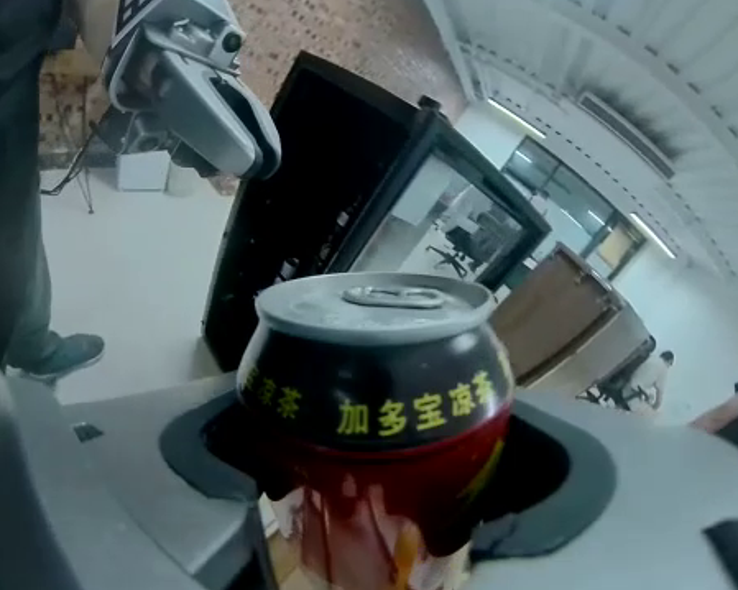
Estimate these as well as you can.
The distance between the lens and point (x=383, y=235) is 39.4 cm.
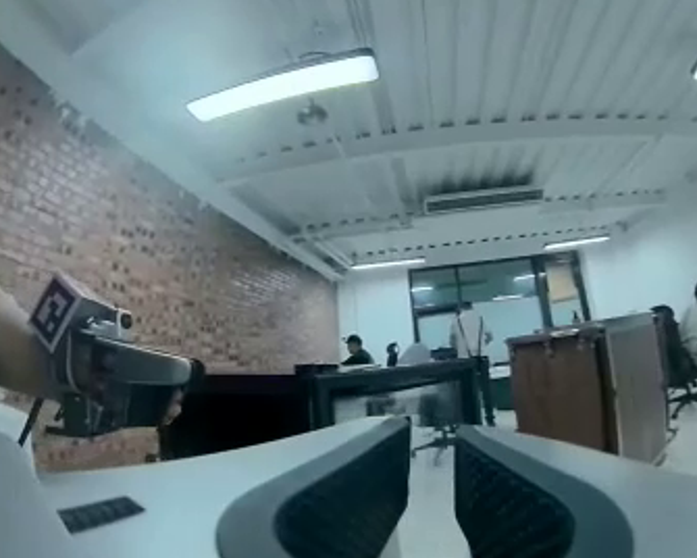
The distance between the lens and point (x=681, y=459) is 121.7 cm.
